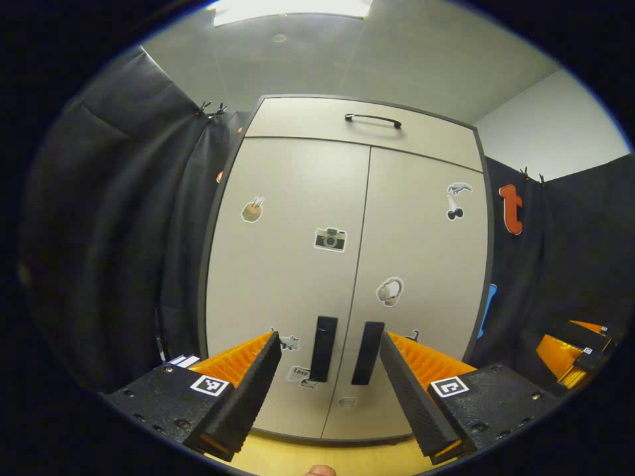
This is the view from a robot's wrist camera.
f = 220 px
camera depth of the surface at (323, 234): 320 mm
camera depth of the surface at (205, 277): 327 mm
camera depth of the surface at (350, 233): 316 mm
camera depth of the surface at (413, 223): 308 mm
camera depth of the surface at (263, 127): 364 mm
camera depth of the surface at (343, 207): 323 mm
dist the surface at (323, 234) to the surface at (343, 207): 58 mm
